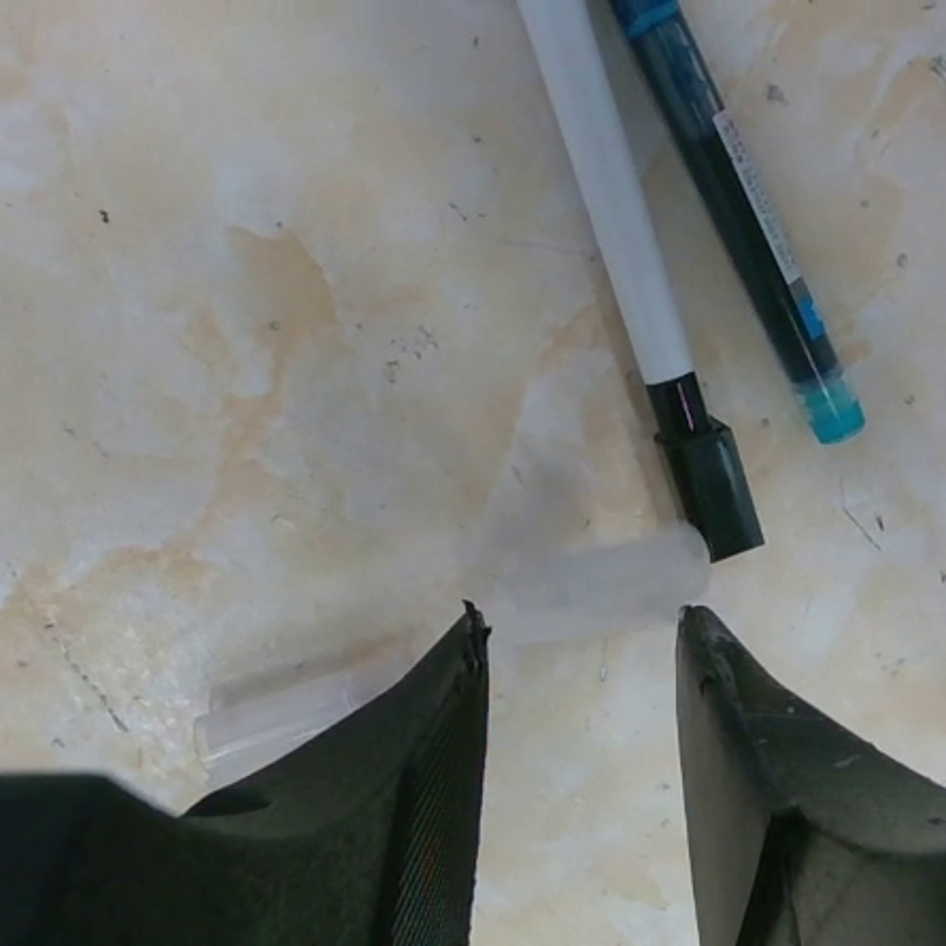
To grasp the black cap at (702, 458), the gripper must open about 0.5 inches.
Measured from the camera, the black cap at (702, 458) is 6.2 inches away.
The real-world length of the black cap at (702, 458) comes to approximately 0.9 inches.
